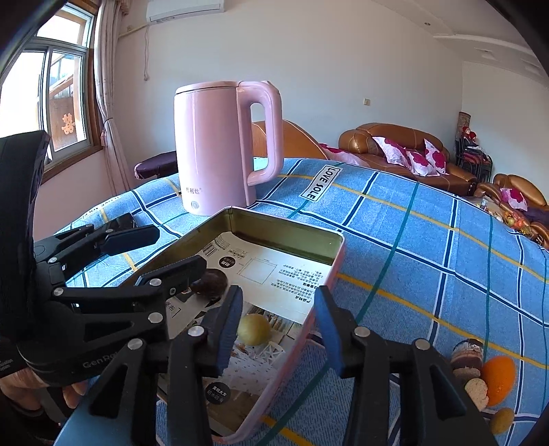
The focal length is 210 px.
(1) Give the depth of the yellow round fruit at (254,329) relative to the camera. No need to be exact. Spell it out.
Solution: Fifteen centimetres.
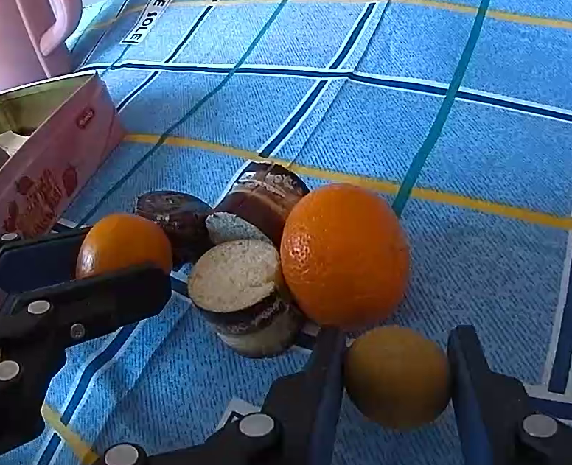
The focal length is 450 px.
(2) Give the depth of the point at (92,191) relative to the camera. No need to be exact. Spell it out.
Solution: Twenty-five centimetres.
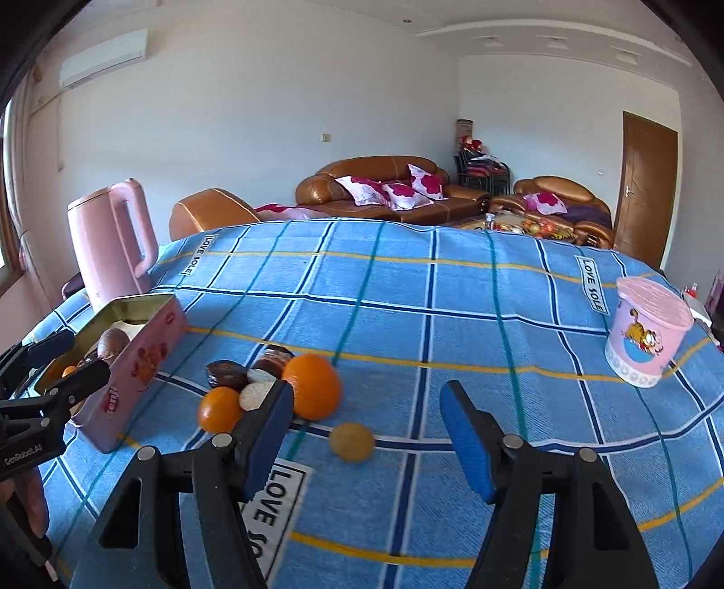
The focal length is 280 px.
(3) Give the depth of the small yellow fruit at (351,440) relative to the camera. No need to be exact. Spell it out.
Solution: Fifteen centimetres.
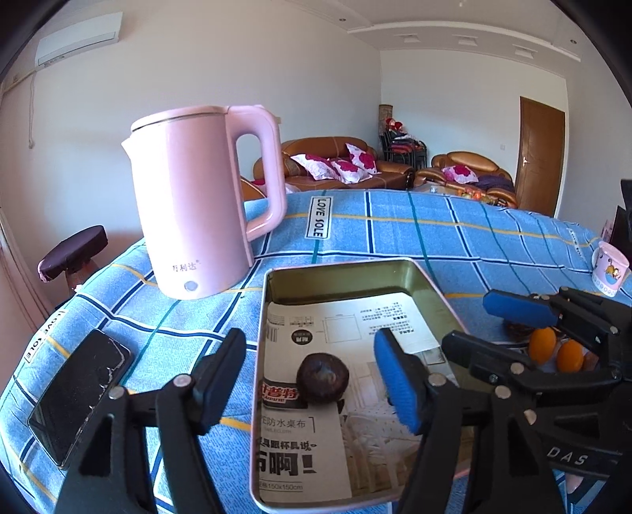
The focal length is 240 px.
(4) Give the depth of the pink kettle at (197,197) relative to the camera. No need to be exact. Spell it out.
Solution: Twenty-three centimetres.
